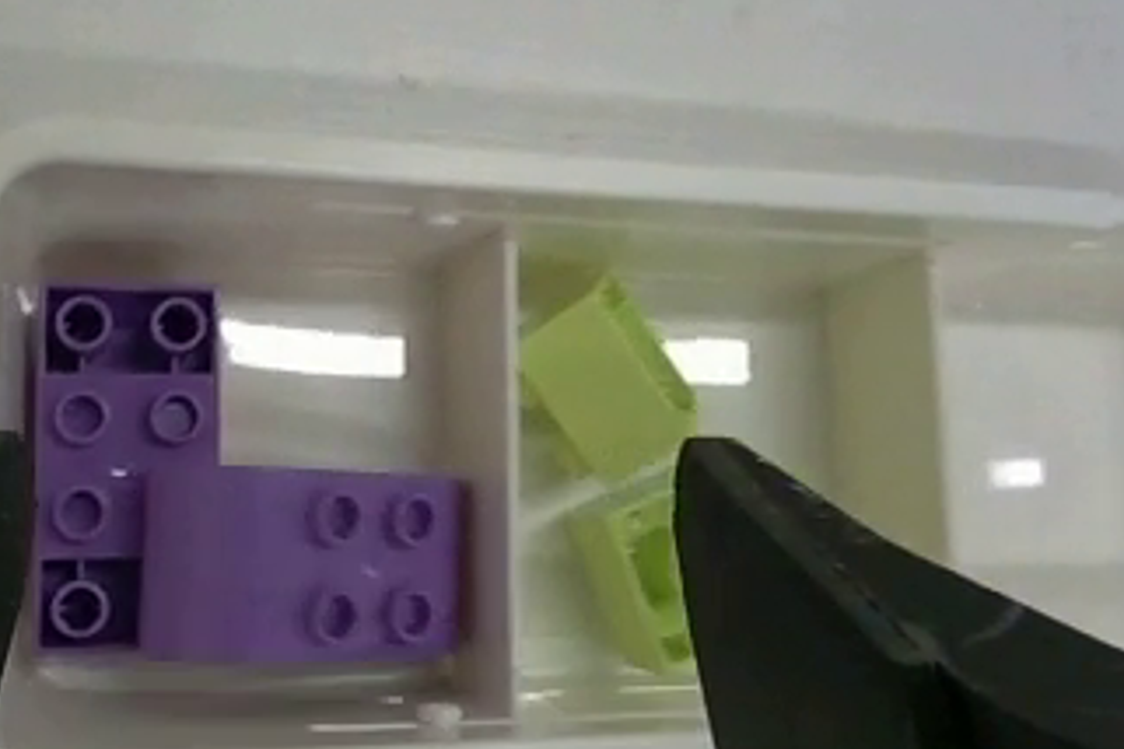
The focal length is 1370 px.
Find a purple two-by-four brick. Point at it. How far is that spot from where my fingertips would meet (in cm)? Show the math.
Where the fingertips would meet: pixel (370, 466), depth ≈ 14.9 cm
Purple two-by-four brick: pixel (124, 351), depth ≈ 24.0 cm
Forward = object depth - fingertip depth = 24.0 - 14.9 = 9.1 cm
Right of the fingertips ≈ -4.7 cm
Down from the fingertips ≈ -1.0 cm
Straight-line distance = sqrt(forward^2 + right^2 + down^2) = sqrt(9.1^2 + (-4.7)^2 + (-1.0)^2) = 10.3 cm
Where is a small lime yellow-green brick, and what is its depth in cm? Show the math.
Location: (600, 369)
Opposite edges: (557, 315), (660, 461)
Apparent size = sqrt((660 - 557)^2 + (461 - 315)^2) = 179 px
True size ≈ 3.2 cm
Distance from the camera = focal length * true size / apparent size = 1370 * 3.2 / 179 = 24.5 cm
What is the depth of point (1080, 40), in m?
0.331
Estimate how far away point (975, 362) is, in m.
0.307
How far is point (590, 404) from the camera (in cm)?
24.6
